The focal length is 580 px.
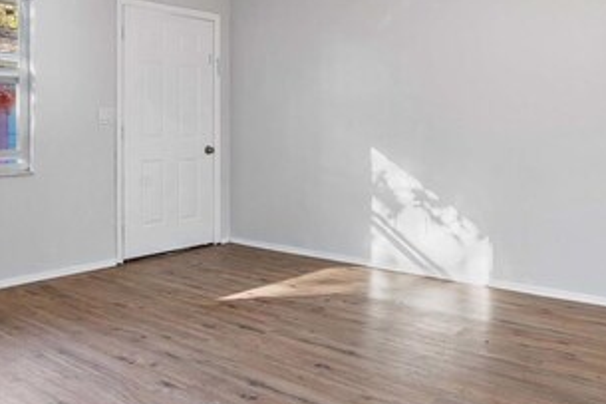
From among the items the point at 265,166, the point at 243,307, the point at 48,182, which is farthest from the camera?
the point at 265,166

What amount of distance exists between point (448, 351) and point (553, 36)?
214 centimetres

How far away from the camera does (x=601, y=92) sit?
3.53m

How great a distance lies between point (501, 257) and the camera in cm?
408

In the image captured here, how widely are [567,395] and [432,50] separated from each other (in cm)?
259

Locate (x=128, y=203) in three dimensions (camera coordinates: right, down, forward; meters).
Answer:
(-1.45, -0.01, 4.98)

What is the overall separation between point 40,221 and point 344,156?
2.40m

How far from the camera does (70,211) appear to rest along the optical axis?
15.2ft

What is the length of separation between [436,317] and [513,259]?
2.81 feet

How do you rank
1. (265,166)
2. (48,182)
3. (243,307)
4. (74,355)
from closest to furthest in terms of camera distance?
(74,355), (243,307), (48,182), (265,166)

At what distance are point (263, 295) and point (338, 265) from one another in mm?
979

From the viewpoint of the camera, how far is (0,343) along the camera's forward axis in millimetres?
3270

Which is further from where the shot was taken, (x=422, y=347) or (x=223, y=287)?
(x=223, y=287)

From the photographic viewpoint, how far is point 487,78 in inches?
157

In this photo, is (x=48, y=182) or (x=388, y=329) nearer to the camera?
(x=388, y=329)

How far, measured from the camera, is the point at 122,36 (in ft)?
15.6

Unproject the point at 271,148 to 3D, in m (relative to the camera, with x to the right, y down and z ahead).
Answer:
(-0.29, -0.52, 5.39)

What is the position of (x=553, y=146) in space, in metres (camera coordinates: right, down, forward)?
(1.67, -0.38, 3.76)

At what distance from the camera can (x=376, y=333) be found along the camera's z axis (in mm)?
3312

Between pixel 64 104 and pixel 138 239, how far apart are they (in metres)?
1.29

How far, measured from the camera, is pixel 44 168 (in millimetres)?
4448

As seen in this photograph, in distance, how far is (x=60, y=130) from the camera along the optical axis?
177 inches

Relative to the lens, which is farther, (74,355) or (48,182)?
(48,182)
